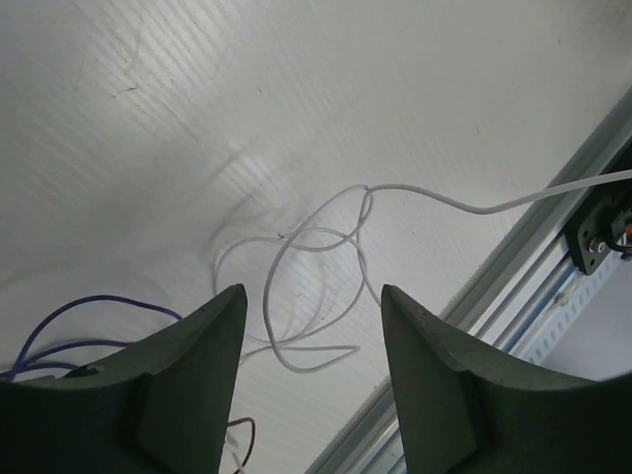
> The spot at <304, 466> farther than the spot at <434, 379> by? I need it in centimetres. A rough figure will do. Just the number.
17
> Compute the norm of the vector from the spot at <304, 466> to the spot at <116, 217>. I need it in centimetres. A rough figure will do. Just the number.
20
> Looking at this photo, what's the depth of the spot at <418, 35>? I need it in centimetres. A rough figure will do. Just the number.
20
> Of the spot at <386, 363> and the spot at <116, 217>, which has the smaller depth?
spot at <116, 217>
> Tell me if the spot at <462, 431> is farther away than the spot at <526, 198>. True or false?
false
